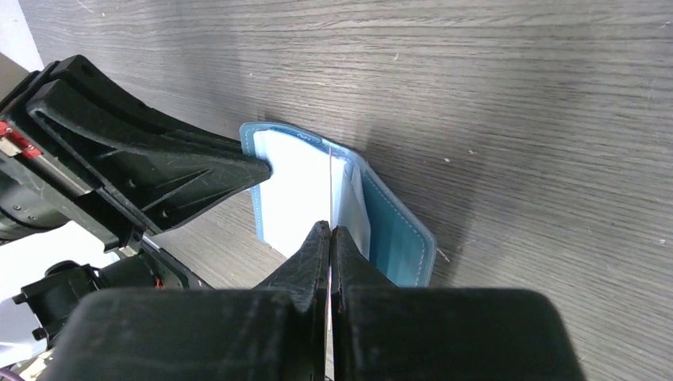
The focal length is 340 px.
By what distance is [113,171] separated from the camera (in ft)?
0.617

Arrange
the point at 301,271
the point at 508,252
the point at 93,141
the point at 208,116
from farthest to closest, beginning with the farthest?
the point at 208,116 → the point at 93,141 → the point at 508,252 → the point at 301,271

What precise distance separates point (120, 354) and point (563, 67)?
14.0 centimetres

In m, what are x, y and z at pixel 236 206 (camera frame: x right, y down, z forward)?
(-0.088, 0.013, 0.296)

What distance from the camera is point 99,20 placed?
0.336 meters

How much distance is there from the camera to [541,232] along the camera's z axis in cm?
14.0

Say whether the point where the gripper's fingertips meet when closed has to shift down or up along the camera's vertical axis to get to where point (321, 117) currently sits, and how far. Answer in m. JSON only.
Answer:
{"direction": "up", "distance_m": 0.059}

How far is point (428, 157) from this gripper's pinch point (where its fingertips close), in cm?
5.7

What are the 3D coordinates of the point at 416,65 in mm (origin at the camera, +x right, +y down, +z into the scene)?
(34, -55, 148)

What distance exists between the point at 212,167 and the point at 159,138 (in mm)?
33

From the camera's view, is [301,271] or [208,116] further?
[208,116]

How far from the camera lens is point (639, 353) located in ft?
0.438

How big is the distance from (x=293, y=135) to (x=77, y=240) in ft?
2.367

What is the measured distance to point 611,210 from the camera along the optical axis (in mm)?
122

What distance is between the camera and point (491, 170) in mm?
144

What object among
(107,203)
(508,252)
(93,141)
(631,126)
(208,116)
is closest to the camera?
(631,126)

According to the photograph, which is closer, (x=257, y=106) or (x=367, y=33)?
(x=367, y=33)

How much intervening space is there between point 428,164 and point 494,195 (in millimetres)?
32

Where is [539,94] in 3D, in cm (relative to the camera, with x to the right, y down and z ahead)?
(7.3, -3.5, 12.3)

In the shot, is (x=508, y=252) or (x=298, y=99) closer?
(x=508, y=252)

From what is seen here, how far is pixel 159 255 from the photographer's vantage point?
1.577 ft

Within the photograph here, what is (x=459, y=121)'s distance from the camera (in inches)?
5.72

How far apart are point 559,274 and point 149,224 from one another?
22.1 cm

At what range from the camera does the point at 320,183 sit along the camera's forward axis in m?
0.204

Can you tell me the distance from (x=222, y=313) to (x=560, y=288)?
0.508 ft

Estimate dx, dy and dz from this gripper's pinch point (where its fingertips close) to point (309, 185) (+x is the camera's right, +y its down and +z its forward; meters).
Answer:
(-0.014, -0.021, 0.060)

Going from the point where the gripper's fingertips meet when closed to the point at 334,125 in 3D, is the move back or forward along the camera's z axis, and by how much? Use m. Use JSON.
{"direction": "forward", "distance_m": 0.041}
